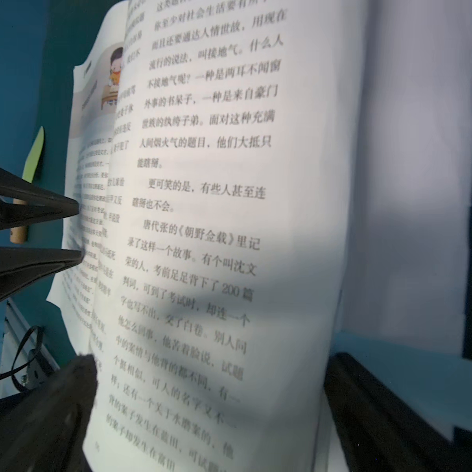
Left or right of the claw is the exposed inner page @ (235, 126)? Right, that's it.
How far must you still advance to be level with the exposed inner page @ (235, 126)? That'd be 0.043 m.
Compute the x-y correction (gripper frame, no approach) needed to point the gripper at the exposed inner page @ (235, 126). Shift 0.011 m right and 0.074 m up.
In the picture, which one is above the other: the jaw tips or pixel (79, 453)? In the picture, the jaw tips are above pixel (79, 453).
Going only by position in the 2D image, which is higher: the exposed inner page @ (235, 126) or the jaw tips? The exposed inner page @ (235, 126) is higher in the 2D image.
